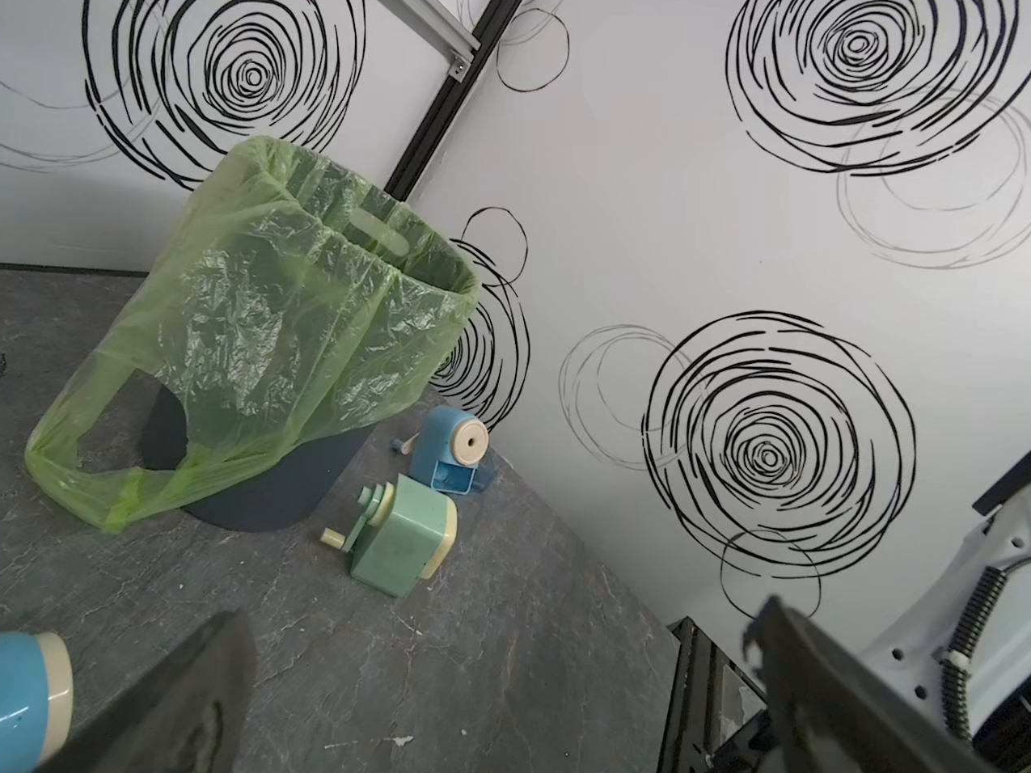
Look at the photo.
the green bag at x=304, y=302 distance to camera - 328 millimeters.
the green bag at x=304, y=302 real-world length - 298 millimeters.
